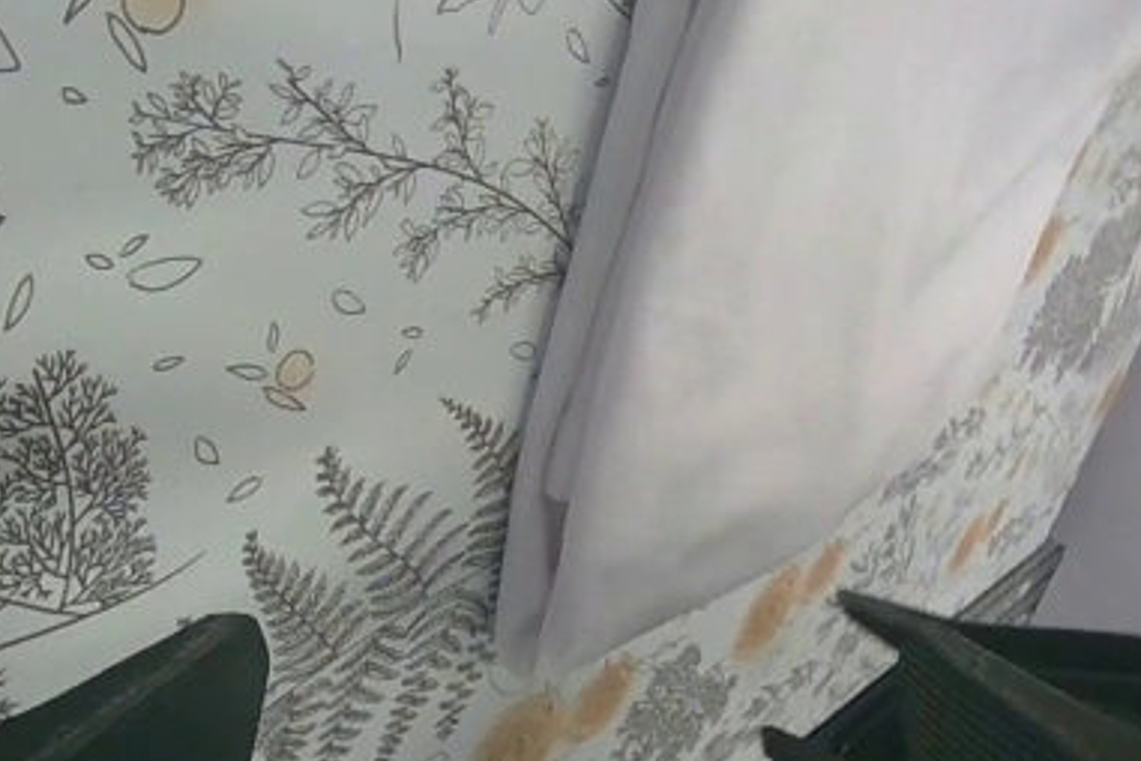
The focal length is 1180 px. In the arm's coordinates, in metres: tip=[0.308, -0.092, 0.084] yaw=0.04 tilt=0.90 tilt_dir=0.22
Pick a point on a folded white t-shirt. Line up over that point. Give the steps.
Folded white t-shirt: pixel (846, 166)
Going straight down, the gripper lands at: (218, 426)
Offset right in the picture ≈ 0.150 m
Offset up in the picture ≈ -0.006 m (measured parallel to the ground, though from here the point appears above the landing spot)
Picture right, in the arm's axes = (cos(yaw), sin(yaw)) = (cos(0.04), sin(0.04)) = (0.999, 0.040)
Picture up, in the arm's axes = (-sin(yaw), cos(yaw)) = (-0.040, 0.999)
Move = offset right · picture right + offset up · picture up = 0.150 · (0.999, 0.040) + (-0.006) · (-0.040, 0.999) = (0.150, 0.000) m
Target = tip + move = (0.308, -0.092) + (0.150, 0.000) = (0.458, -0.092) m
Distance to move = √(0.150² + 0.000²) = 0.150 m
Lined up already (within 0.02 m)? 0.150 ≥ 0.02, so no
